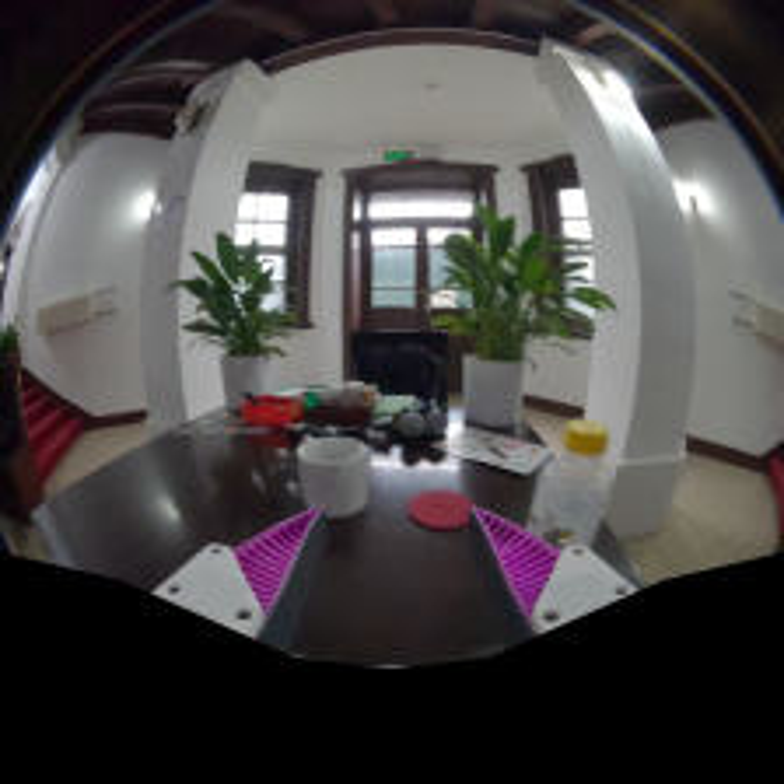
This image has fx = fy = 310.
To grasp the white cup at (x=334, y=474), the gripper must open about 3.5 inches.
Between the yellow cap at (x=586, y=439) and the dark table at (x=386, y=589), the distance is 8.7 inches.
